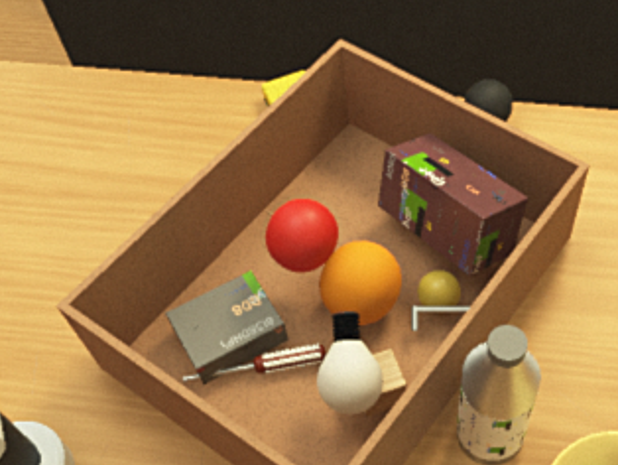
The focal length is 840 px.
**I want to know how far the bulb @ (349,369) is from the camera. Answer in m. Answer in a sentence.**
From the look of it, the bulb @ (349,369) is 0.709m from the camera.

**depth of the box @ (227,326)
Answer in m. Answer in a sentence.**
The camera sees the box @ (227,326) at a depth of 0.819m.

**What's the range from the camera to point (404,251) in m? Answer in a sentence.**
The depth at point (404,251) is 0.889m.

